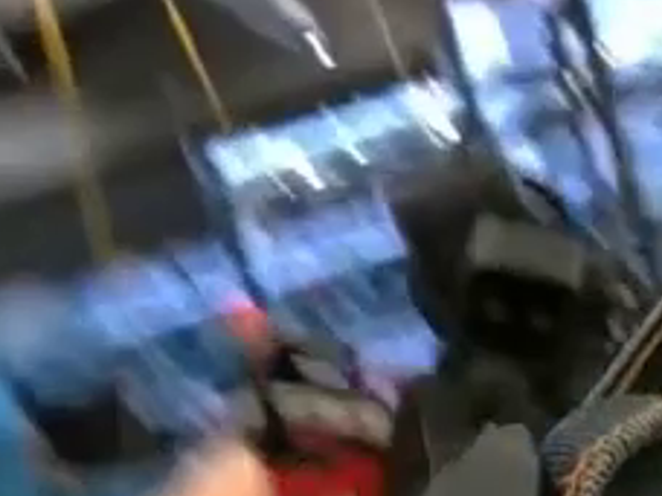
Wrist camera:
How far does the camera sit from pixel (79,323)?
about 446.6 centimetres
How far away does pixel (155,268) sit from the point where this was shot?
about 437.7 centimetres
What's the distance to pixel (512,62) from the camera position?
about 389.5 centimetres
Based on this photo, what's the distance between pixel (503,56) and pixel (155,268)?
about 180.4 centimetres
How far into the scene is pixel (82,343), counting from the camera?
about 446.1 centimetres
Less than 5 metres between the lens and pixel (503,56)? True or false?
true
